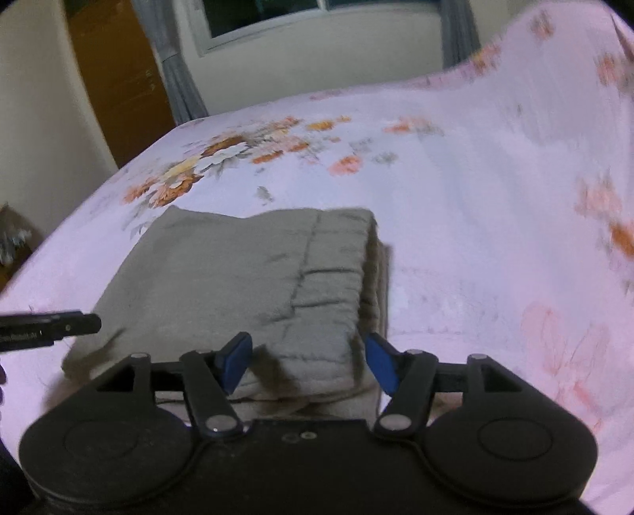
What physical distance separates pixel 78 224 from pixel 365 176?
0.733 metres

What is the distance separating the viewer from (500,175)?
33.1cm

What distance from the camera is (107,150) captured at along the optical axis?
2.053 meters

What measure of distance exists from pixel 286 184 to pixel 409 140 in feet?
0.756

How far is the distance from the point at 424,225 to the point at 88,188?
108.17 inches

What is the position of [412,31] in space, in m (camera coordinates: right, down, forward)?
(0.625, -1.481, 1.308)

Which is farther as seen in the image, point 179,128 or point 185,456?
point 179,128

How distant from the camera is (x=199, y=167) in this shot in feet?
1.978

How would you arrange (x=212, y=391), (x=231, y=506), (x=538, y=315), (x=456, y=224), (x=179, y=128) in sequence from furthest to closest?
(x=179, y=128) > (x=456, y=224) > (x=538, y=315) > (x=212, y=391) > (x=231, y=506)

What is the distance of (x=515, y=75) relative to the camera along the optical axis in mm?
442

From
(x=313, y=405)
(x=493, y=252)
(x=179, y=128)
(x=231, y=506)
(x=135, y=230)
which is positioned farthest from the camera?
(x=179, y=128)

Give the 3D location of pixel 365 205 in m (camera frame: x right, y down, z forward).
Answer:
(0.065, -0.076, 0.345)

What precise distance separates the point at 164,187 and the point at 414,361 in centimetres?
64.2

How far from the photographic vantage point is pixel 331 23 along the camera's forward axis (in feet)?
4.464

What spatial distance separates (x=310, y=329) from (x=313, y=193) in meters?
0.263

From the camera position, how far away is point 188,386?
0.070m

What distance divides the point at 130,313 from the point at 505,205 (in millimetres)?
427

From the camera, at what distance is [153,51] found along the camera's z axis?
4.772 feet

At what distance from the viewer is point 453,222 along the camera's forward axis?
0.947 feet

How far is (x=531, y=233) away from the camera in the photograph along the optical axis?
0.248 m

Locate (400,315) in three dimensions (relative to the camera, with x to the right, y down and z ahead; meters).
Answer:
(0.070, 0.037, 0.225)

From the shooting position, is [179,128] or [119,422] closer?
[119,422]

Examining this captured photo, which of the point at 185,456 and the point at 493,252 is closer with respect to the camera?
the point at 185,456
